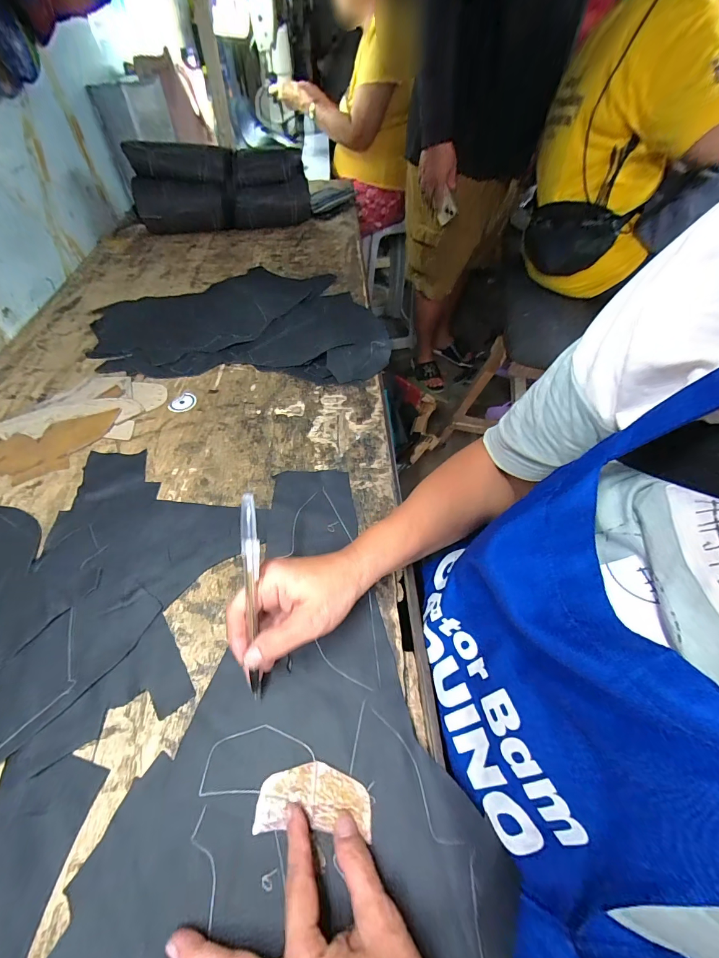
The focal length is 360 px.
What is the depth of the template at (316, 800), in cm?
24.6
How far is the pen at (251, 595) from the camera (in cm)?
25.5
